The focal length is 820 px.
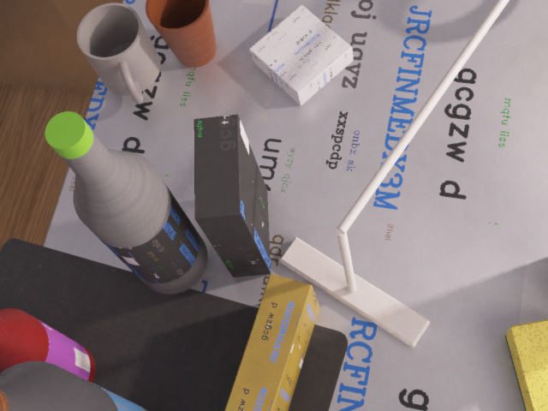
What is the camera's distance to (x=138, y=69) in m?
0.91

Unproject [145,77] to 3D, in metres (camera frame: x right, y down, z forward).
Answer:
(-0.146, -0.146, 0.930)

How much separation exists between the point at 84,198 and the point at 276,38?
0.35 m

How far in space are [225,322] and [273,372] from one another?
122 mm

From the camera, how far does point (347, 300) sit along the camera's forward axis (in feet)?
2.65

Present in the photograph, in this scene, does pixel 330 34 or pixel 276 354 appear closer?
pixel 276 354

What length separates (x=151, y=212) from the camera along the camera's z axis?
26.78 inches

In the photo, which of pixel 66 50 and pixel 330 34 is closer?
pixel 330 34

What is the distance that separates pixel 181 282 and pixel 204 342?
0.07 metres

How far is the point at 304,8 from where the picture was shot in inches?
36.29

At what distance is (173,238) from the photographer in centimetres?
74.2

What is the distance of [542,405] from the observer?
0.72 m

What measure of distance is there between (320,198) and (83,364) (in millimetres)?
294

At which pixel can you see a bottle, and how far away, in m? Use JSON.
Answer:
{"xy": [129, 208], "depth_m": 0.663}

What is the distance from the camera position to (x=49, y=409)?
0.55 meters

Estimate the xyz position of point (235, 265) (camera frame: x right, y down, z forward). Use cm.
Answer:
(-3.8, 6.0, 80.9)

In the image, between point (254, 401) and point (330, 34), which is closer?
point (254, 401)

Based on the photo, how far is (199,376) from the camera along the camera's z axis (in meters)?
0.81

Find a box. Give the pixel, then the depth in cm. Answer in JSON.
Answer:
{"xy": [231, 196], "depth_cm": 68.9}
